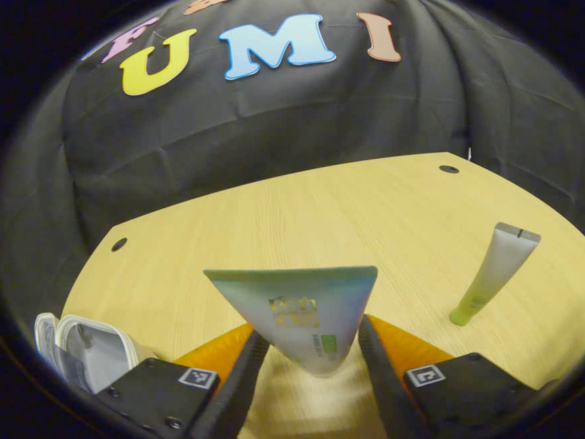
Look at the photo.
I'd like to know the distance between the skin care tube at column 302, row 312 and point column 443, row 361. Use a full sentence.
The 3D distance between the skin care tube at column 302, row 312 and point column 443, row 361 comes to 2.9 inches.

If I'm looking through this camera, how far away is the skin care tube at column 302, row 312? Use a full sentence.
The skin care tube at column 302, row 312 is at a depth of 3.0 inches.

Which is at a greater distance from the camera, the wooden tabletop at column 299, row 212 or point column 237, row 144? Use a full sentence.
Between the wooden tabletop at column 299, row 212 and point column 237, row 144, the object deeper in the scene is point column 237, row 144.

